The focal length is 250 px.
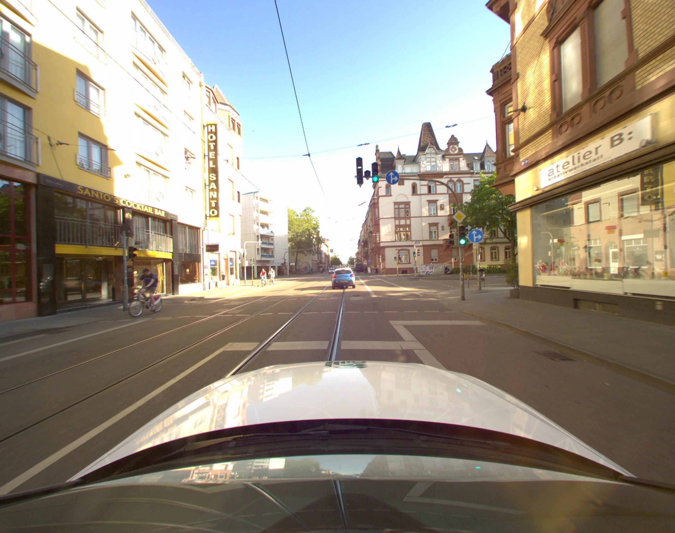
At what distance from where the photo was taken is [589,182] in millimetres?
6309

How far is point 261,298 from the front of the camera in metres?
14.0

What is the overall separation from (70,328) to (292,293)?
9543 millimetres

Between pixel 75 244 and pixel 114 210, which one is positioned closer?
pixel 75 244

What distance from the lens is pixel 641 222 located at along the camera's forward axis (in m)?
5.97

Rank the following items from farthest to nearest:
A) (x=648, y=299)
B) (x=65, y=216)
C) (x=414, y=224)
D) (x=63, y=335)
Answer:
(x=414, y=224) > (x=65, y=216) > (x=63, y=335) > (x=648, y=299)

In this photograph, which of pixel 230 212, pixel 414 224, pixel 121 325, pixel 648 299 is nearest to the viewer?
pixel 648 299

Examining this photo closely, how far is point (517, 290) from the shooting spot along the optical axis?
941 centimetres

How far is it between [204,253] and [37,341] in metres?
14.6

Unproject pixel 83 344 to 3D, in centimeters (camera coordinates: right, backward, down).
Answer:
(-587, -573, 179)

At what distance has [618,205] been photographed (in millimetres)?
9666

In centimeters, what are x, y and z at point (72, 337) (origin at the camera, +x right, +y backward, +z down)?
(-703, -658, 188)

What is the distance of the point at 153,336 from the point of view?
20.8 ft

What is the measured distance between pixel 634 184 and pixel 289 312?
1073 centimetres

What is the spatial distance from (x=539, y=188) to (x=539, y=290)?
3.24 m

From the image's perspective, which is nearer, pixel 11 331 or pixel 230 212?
pixel 11 331

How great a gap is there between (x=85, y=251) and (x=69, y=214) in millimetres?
1730

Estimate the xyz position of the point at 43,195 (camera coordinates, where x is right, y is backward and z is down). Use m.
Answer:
(-11.24, -9.51, -2.60)

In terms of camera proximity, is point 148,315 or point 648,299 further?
point 148,315

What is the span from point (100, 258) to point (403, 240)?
1507 inches

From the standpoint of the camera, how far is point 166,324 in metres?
7.75

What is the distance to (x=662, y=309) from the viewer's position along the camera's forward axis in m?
5.04

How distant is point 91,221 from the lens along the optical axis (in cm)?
1185
